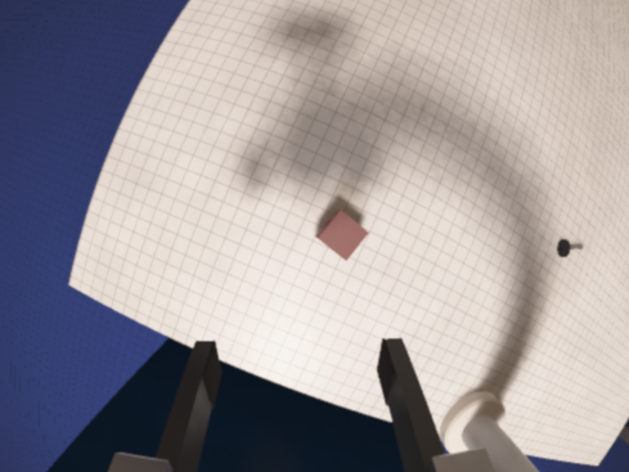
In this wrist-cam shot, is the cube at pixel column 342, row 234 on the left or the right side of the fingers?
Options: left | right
right
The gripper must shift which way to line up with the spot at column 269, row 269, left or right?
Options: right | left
left
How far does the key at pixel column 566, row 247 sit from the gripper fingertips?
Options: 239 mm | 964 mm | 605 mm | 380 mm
380 mm
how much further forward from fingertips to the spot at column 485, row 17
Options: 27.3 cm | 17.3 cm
27.3 cm
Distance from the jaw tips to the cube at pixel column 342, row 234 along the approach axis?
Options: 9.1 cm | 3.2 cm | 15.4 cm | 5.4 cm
15.4 cm
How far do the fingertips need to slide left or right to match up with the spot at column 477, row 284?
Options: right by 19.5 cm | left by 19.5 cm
right by 19.5 cm
